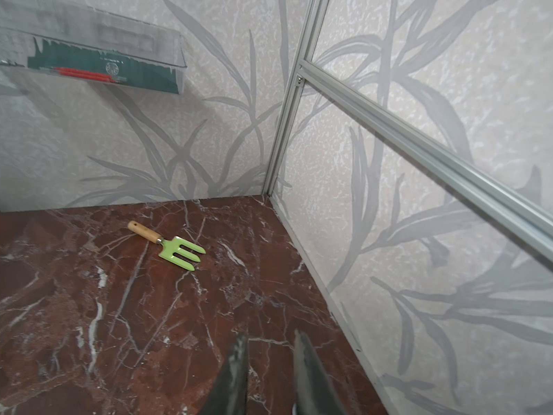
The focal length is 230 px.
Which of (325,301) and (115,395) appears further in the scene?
(325,301)

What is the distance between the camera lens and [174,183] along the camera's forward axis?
700mm

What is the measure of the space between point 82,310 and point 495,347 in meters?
0.670

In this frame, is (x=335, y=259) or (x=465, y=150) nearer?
(x=465, y=150)

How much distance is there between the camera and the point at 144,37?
0.437 meters

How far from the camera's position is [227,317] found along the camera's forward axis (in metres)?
0.484

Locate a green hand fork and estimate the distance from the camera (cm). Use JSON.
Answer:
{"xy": [176, 247], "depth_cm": 56.2}

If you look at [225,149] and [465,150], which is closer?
[465,150]

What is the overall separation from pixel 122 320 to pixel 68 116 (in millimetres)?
423

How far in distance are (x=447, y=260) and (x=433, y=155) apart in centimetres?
15.6

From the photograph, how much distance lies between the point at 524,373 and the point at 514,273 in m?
0.120

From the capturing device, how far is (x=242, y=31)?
21.05 inches

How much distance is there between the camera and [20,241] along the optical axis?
0.476m

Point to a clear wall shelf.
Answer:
(89, 54)

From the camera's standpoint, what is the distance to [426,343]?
41.2 centimetres

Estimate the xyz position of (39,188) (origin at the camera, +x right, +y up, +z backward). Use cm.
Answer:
(-58.5, 4.2, -55.6)

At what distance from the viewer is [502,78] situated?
30.2 cm

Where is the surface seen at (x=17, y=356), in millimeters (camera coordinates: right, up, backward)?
(-408, -218, -352)

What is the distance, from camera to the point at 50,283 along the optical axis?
43.6cm
